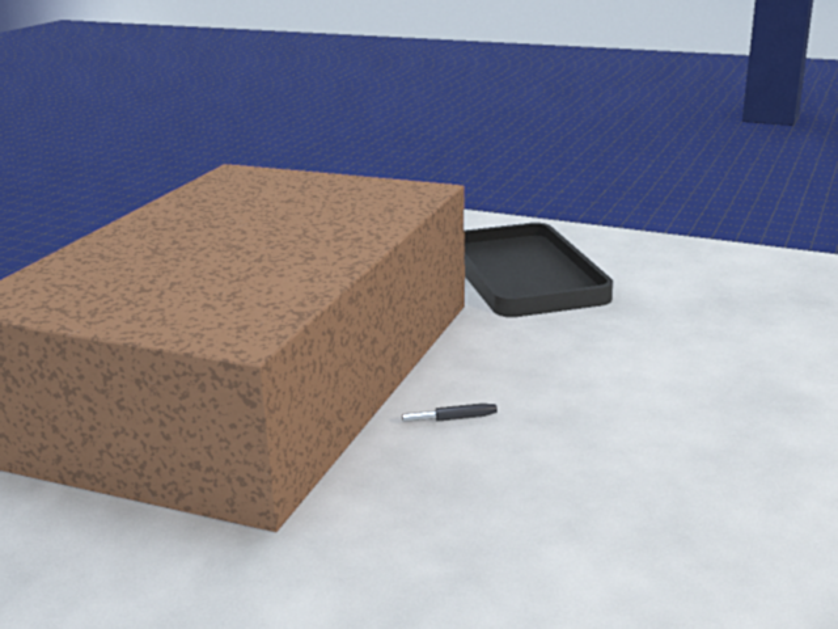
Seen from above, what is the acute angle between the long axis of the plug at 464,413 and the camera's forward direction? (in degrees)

82

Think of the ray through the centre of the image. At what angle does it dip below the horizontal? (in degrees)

24

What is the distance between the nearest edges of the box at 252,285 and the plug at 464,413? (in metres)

0.016

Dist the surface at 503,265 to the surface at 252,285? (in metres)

0.267

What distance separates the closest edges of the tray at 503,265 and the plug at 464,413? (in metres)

0.120

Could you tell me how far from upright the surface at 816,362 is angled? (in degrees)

90

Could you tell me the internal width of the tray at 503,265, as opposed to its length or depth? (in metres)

0.074

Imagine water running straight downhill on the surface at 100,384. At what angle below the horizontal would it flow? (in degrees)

90

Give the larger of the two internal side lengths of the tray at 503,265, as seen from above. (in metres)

0.125

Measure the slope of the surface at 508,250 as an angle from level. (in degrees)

0

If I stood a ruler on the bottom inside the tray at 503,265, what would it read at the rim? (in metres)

0.009

